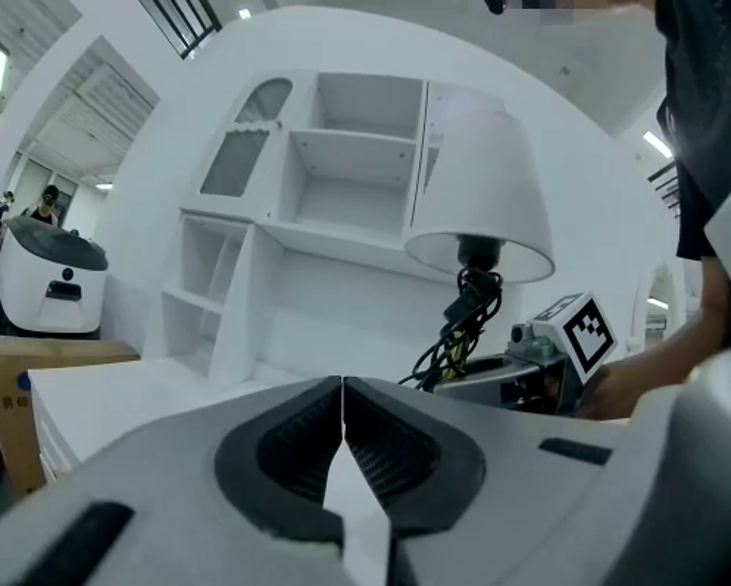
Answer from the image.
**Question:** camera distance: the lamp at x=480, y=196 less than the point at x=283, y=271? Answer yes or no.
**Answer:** yes

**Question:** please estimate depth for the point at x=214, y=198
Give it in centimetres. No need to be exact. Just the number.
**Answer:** 52

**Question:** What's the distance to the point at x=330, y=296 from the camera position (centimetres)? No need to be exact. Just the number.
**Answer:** 75

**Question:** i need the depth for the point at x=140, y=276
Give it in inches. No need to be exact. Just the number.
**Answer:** 32

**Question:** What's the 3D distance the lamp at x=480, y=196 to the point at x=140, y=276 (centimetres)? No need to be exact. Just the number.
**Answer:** 142

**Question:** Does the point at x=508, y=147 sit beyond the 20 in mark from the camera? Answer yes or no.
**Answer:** no

